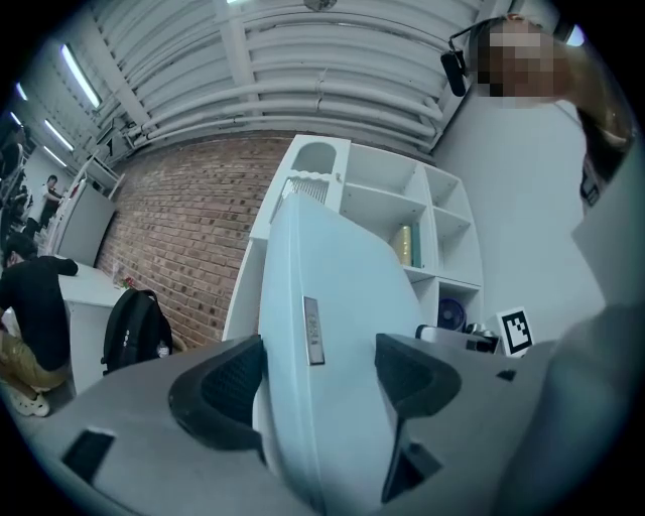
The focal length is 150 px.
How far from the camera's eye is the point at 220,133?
126.4 centimetres

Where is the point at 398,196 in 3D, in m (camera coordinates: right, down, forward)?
(0.342, -0.282, 0.618)

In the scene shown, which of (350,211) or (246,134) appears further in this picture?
(246,134)

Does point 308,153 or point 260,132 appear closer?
point 308,153

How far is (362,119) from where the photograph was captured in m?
1.04

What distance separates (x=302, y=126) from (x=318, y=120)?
211mm

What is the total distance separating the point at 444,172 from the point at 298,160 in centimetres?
85.8

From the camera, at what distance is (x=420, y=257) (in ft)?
1.97

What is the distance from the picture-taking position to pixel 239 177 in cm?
103.3

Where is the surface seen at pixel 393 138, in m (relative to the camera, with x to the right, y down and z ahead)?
(0.688, -1.166, 1.176)

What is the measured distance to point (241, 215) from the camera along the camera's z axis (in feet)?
3.04

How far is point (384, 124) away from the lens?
1039mm

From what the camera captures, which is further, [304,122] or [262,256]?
[304,122]

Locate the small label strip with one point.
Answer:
(311, 332)

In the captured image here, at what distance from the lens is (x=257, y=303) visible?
67.4 centimetres

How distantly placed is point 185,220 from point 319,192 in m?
1.08

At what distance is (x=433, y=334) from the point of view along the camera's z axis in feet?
0.48

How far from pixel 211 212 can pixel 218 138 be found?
1103 mm
